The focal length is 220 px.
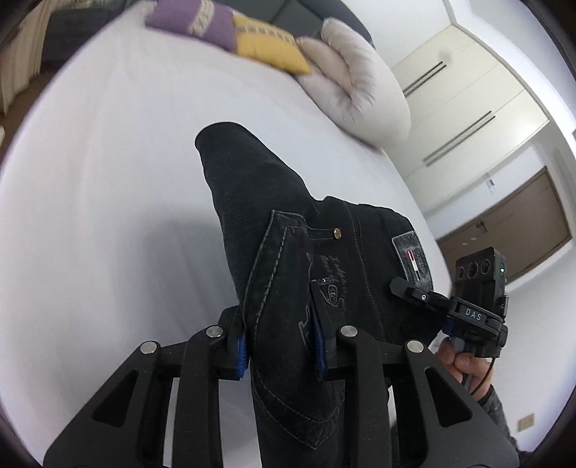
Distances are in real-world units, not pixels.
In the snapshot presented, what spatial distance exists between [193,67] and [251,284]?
0.511 meters

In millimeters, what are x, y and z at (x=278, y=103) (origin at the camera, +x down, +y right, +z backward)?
(-344, -13, -507)

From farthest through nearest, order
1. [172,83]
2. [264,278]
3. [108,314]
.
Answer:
[172,83] → [108,314] → [264,278]

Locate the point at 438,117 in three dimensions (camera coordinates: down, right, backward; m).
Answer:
(-1.167, 1.531, -1.573)

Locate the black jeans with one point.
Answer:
(288, 230)

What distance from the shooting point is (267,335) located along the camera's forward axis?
0.078m

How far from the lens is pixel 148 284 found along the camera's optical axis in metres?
0.152

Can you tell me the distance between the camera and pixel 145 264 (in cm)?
15.7

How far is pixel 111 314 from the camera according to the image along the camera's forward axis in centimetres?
12.0

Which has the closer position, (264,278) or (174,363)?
(174,363)

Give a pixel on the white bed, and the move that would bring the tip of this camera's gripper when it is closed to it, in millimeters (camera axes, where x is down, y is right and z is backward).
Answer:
(108,180), offset (-89, -171, -32)

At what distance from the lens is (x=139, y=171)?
0.190 metres

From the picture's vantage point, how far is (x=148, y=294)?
14.8 centimetres

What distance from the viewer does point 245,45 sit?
59.2 centimetres

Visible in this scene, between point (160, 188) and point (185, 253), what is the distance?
7.5cm

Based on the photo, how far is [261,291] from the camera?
84 millimetres

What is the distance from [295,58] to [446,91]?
72.40 inches

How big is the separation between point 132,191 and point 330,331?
0.207m

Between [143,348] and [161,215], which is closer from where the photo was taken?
[143,348]
